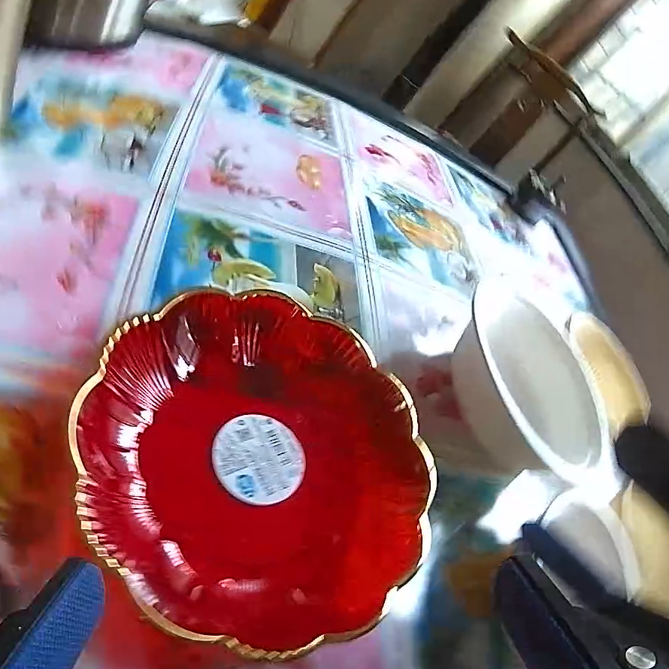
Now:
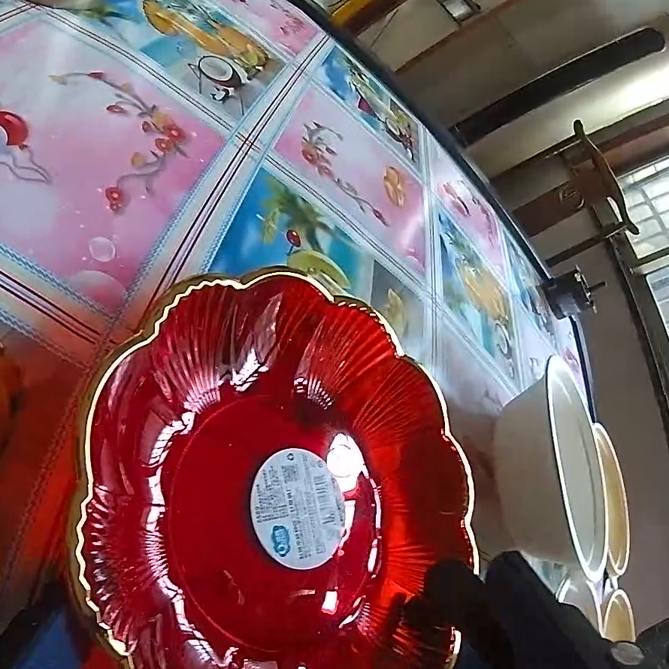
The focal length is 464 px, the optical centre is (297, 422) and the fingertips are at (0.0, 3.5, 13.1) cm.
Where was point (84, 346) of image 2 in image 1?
[72, 391]
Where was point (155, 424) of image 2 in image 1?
[125, 427]
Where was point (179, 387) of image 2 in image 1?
[131, 398]
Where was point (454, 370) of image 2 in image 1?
[400, 309]
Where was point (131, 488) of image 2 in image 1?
[112, 475]
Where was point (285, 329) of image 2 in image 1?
[204, 334]
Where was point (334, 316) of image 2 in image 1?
[241, 310]
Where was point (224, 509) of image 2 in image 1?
[193, 472]
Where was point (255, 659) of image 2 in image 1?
[242, 576]
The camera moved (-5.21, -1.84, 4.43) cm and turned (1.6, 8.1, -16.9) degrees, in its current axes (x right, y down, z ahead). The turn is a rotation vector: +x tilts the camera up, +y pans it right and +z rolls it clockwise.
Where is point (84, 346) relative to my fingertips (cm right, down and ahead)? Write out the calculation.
In image 1: (72, 391)
Lens distortion: too large to triangulate
Depth ≈ 12.7 cm
Right of the camera ≈ -6.4 cm
Down from the camera ≈ -2.3 cm
From the fingertips = (right, down, depth) − fingertips = (-6.4, -2.3, 12.7) − (0.0, 3.5, 13.1) = (-6.4, -5.8, -0.4) cm
Between the fingers? no
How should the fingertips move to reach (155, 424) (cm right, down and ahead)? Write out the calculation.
In image 1: (125, 427)
Lens distortion: small
Without the rotation = (125, 427) rotated by (-1.6, -8.1, 16.9) degrees = (51, 377)
Shift in x = 51 − 155 = -104 px
Pixels from centre = 51 − 297 = -246 px
Depth = (focal length × move right − pixels from centre × move ahead) ÷ shift = (464 × (-5.21) − (-246) × 4.43) ÷ (-104) = (-2417.44 − (-1089.78)) ÷ (-104) = -1327.66 ÷ (-104) = 12.8 cm
Right of the camera ≈ -4.1 cm
Down from the camera ≈ 0.0 cm
From the fingertips = (right, down, depth) − fingertips = (-4.1, 0.0, 12.8) − (0.0, 3.5, 13.1) = (-4.1, -3.5, -0.3) cm
Between the fingers? no
